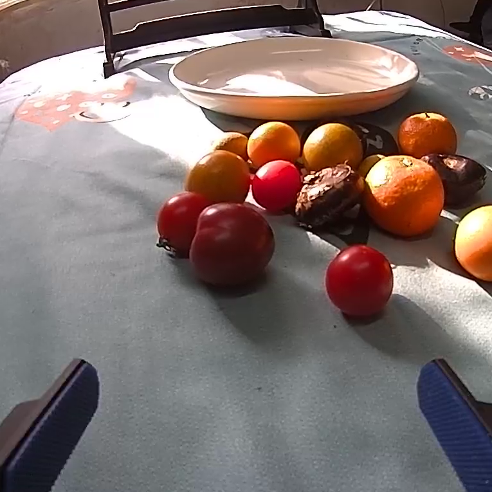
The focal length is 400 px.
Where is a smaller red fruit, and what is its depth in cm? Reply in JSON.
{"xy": [358, 277], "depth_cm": 15.9}
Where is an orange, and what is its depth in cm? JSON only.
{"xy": [401, 187], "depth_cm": 19.2}
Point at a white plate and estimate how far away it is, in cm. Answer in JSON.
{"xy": [287, 80], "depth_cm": 40.4}
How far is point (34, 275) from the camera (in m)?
0.20
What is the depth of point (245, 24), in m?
0.58
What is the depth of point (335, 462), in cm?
12.0
